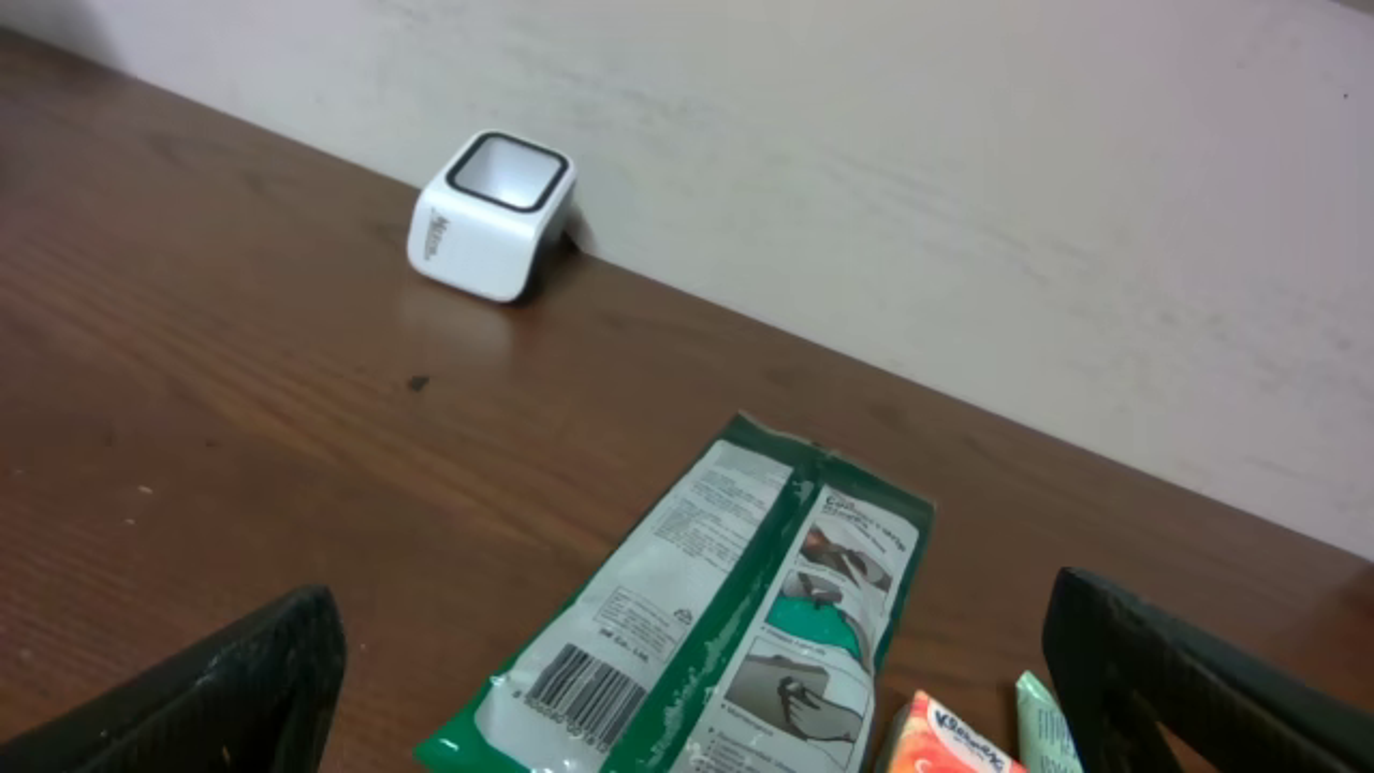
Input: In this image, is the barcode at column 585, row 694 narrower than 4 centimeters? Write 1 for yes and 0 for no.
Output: 1
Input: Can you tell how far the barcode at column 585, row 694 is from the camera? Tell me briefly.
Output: 25 centimeters, roughly.
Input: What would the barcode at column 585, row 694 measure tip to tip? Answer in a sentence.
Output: My estimate is 4 centimeters.
